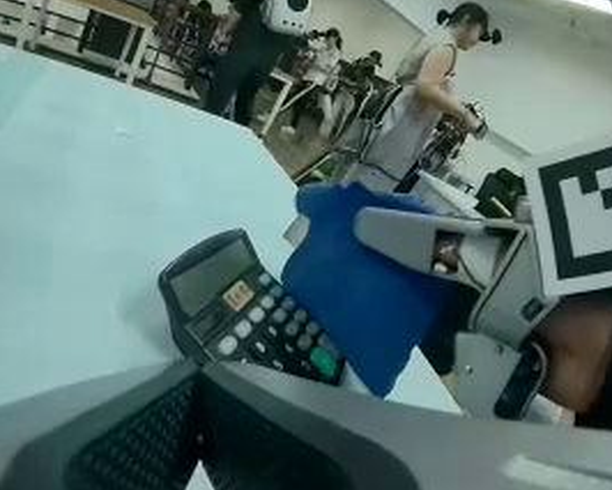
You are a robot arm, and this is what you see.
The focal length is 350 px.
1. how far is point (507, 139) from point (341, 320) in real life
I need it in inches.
202.0 in
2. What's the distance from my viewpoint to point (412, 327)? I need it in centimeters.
23.4 cm
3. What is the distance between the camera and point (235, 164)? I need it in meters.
0.557 m
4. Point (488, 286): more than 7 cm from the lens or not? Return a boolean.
true
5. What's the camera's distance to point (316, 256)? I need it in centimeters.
27.3 cm
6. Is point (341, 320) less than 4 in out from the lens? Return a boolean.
false
